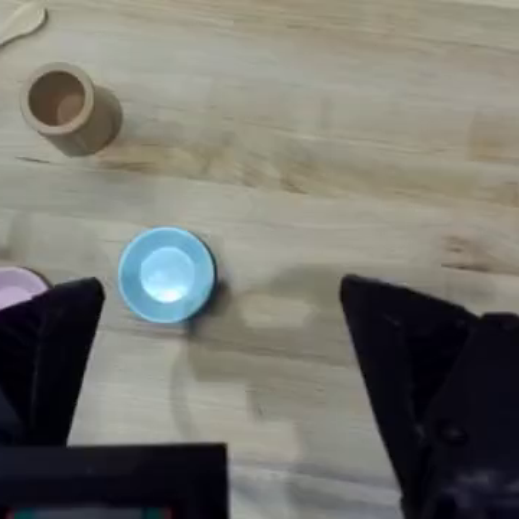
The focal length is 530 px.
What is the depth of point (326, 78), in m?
0.45
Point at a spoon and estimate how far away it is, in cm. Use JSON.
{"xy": [26, 20], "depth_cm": 46.7}
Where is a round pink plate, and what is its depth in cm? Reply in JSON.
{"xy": [6, 286], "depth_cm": 43.8}
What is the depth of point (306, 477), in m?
0.42
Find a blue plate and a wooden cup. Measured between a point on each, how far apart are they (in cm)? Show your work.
Blue plate: pixel (167, 274), depth ≈ 43.2 cm
Wooden cup: pixel (71, 110), depth ≈ 43.1 cm
Offset across the image ≈ 15.6 cm
Depth offset = 43.2 - 43.1 = 0.1 cm
Straight-line distance = √(offset across the image² + depth offset²) = √(15.6² + 0.1²) = 15.6 cm
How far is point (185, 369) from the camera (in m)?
0.43
